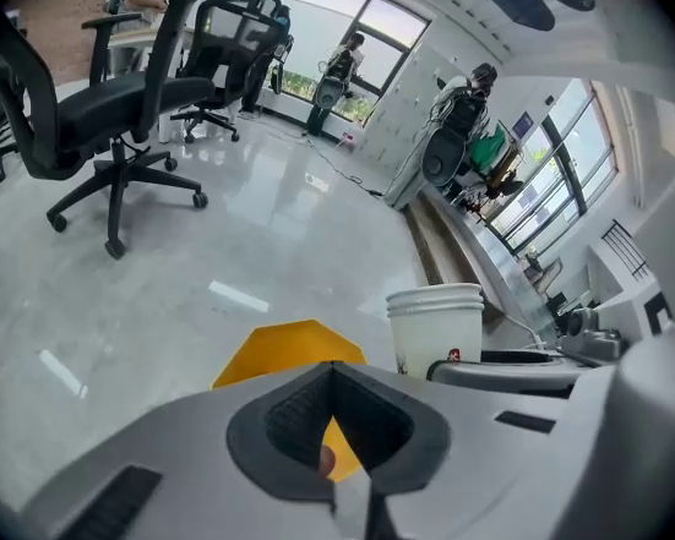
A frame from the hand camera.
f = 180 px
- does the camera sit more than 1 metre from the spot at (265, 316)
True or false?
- False.
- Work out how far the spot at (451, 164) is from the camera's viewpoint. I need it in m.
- Around 1.25 metres.
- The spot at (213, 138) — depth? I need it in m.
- Around 1.08 metres.
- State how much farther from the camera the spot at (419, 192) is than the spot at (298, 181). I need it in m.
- Around 1.05 metres.
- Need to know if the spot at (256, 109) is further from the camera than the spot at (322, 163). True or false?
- True.
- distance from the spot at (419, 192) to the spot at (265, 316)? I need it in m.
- Around 2.43 metres.
